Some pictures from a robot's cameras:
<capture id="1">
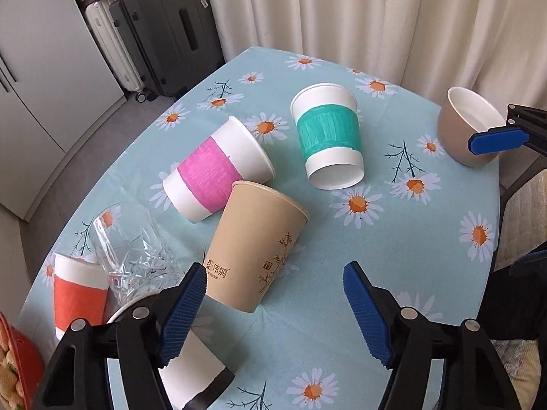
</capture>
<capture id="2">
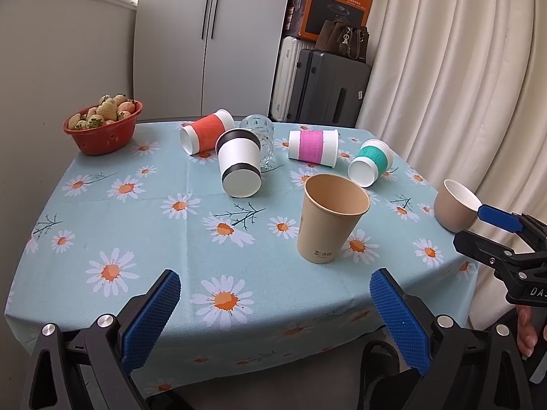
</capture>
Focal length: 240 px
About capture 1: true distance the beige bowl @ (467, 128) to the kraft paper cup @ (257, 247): 10.0 inches
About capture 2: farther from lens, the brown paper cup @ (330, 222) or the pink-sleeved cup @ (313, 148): the pink-sleeved cup
